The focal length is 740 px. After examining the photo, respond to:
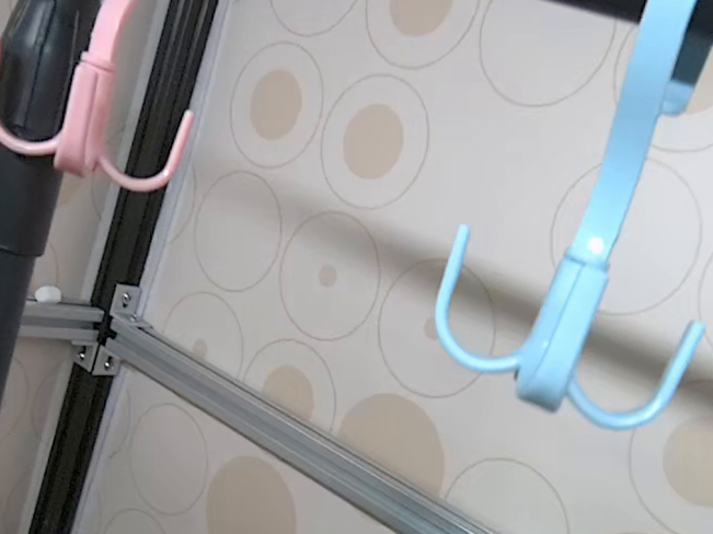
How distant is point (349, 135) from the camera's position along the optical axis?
25.44 inches

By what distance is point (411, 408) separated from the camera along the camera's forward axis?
23.26 inches

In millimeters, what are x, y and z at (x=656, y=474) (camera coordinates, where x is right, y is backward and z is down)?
(210, -487, 136)

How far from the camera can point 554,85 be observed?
1.828 ft

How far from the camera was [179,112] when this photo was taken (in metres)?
0.735

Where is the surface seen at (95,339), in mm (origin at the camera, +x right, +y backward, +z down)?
(-253, -733, 72)

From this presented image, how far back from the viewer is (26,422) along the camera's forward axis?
2.400 feet

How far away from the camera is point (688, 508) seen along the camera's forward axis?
474 millimetres

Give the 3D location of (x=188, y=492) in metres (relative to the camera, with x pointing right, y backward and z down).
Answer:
(-0.162, -0.704, 0.209)

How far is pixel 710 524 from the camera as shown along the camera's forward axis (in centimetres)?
46.6

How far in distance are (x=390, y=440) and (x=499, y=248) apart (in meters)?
0.171

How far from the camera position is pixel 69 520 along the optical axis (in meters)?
0.771

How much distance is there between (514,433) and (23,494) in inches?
20.44

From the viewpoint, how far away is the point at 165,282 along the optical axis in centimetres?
74.2

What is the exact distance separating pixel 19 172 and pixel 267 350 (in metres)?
0.414

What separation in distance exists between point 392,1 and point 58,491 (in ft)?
1.809
